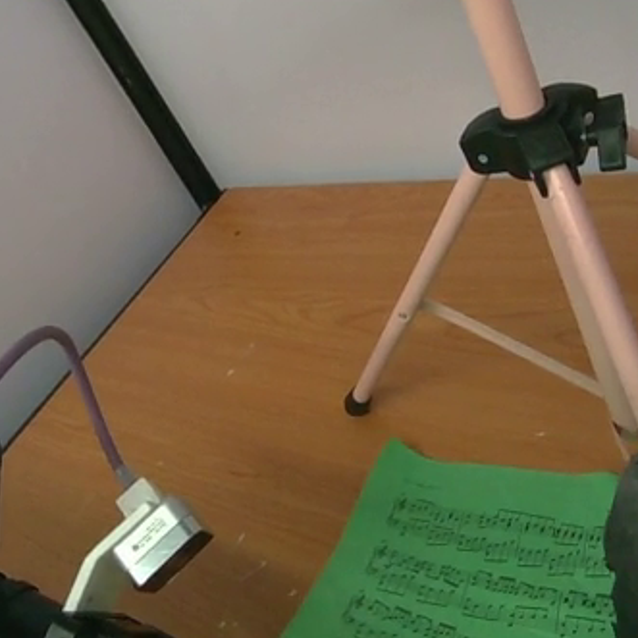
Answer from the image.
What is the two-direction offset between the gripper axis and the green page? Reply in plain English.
The move is 13.4 cm right and 33.6 cm down.
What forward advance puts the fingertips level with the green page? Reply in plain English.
23.8 cm more.
